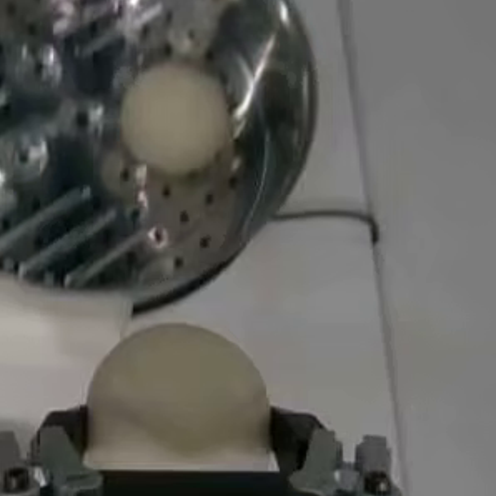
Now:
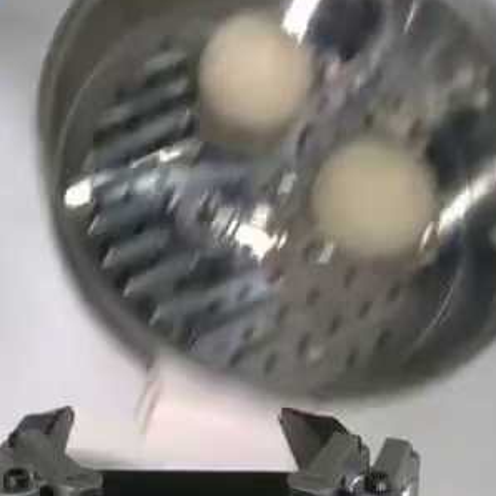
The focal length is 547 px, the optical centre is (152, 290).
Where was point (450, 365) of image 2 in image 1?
[241, 238]
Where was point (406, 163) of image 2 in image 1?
[193, 72]
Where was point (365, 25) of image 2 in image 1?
out of view
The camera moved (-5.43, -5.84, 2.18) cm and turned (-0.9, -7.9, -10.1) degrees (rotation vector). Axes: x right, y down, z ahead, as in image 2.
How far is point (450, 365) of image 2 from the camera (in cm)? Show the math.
In image 1: (241, 238)
Lens distortion: small
Without the rotation = (241, 238) rotated by (0.9, 7.9, 10.1) degrees = (329, 251)
Shift in x = 329 − 450 = -121 px
Pixels from centre = 329 − 152 = 177 px
Depth = (focal length × move right − pixels from centre × move ahead) ÷ shift = (547 × (-5.43) − 177 × 2.18) ÷ (-121) = (-2970.21 − 385.86) ÷ (-121) = -3356.07 ÷ (-121) = 27.7 cm
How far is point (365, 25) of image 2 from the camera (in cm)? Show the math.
In image 1: out of view, so can't triangulate
Depth ≈ 38.4 cm
